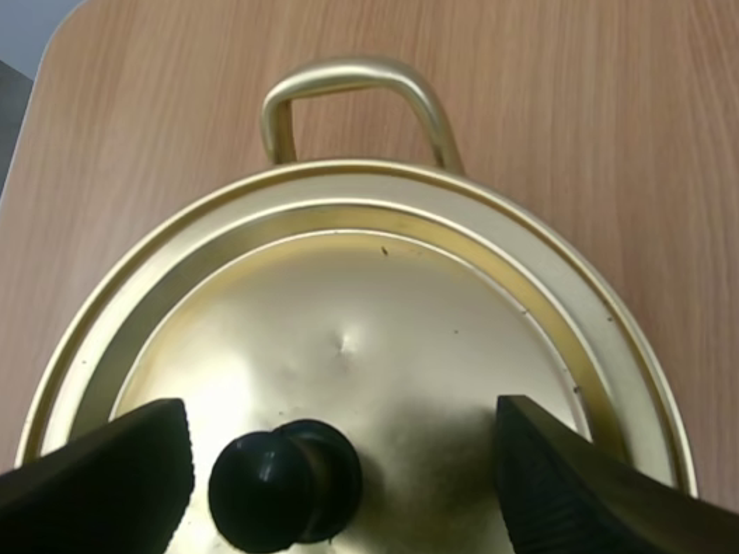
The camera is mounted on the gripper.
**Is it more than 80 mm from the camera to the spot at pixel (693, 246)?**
yes

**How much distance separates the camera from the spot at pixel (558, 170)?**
209 mm

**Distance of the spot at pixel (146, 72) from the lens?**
288 mm

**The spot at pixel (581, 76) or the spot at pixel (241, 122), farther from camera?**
the spot at pixel (241, 122)

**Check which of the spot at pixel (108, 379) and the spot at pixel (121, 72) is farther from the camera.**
the spot at pixel (121, 72)

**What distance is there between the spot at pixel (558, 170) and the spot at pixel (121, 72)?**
231 mm

